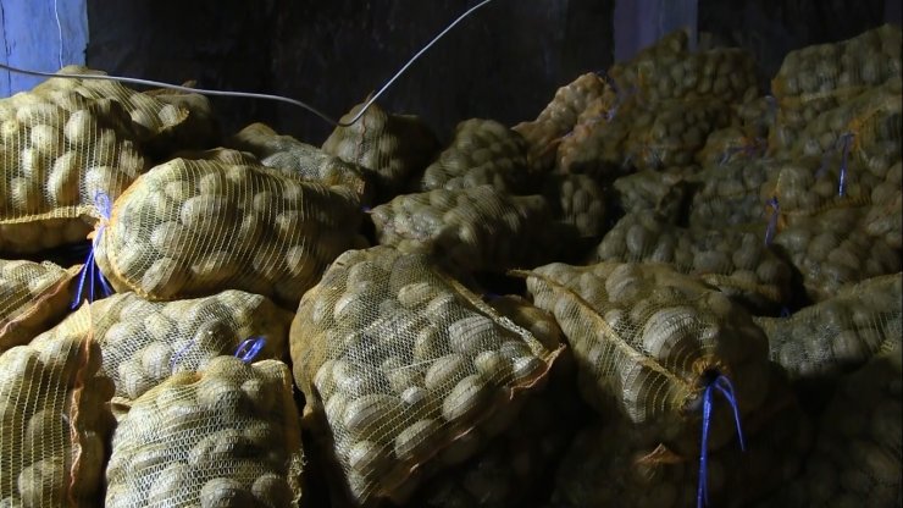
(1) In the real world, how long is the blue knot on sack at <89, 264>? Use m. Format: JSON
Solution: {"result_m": 0.26}
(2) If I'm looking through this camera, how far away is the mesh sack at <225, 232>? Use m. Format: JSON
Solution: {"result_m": 2.85}
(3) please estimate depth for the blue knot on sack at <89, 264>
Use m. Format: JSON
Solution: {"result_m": 3.00}
